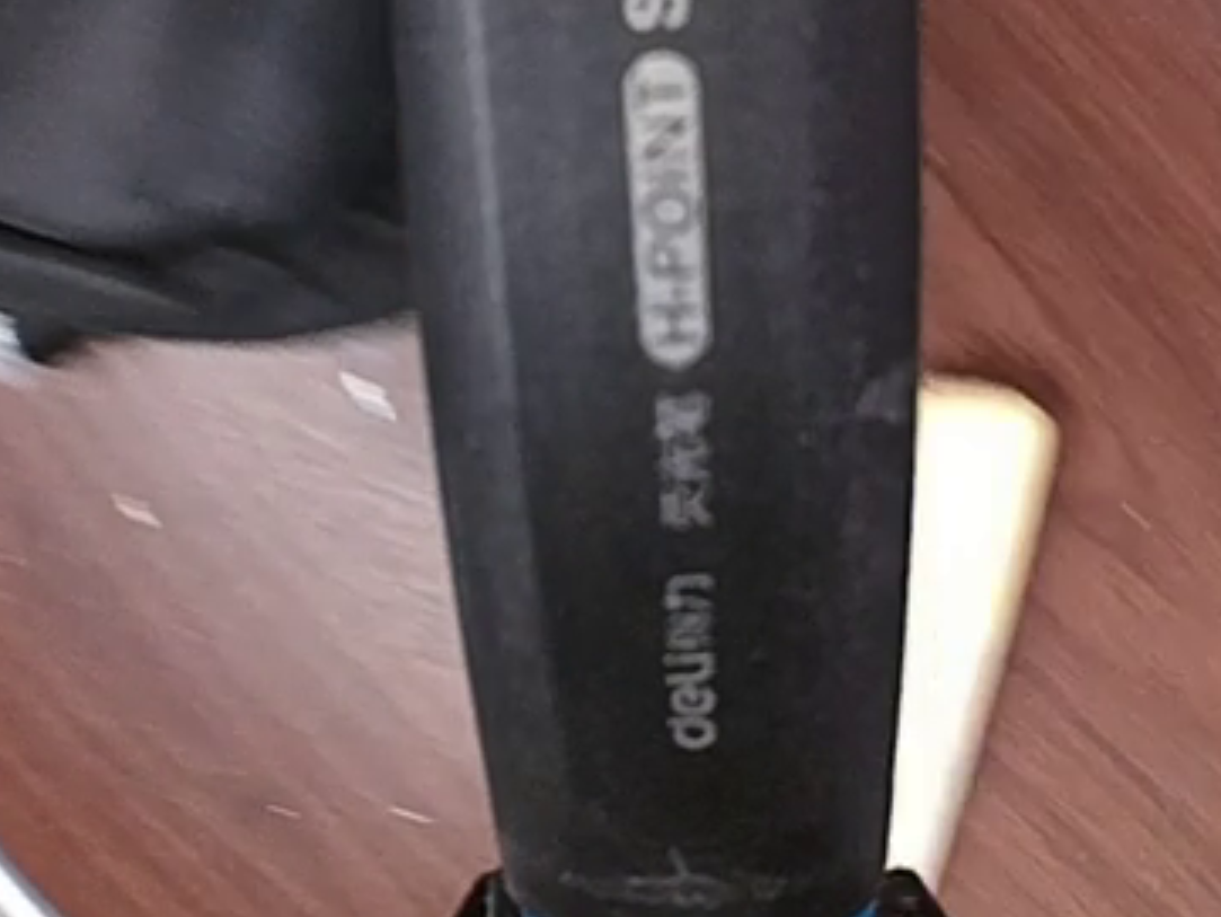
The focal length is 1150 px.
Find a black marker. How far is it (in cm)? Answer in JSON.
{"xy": [651, 282], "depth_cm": 5.0}
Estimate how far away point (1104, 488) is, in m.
0.206
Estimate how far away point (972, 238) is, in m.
0.203
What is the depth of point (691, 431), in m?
0.052
